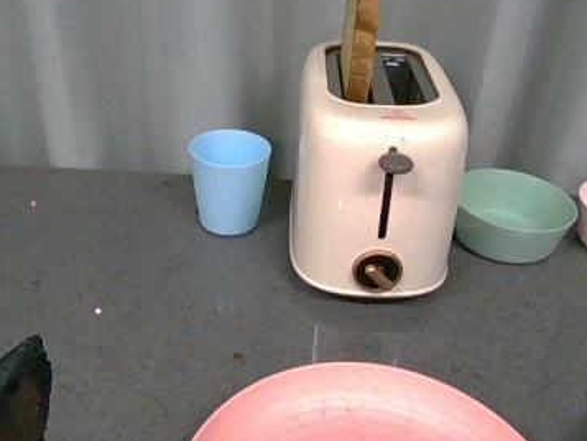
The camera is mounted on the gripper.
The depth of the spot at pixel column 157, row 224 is 65.1 cm.
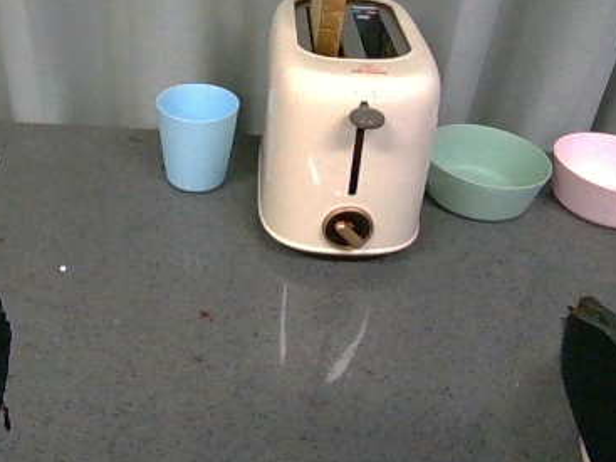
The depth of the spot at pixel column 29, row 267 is 52.2 cm.
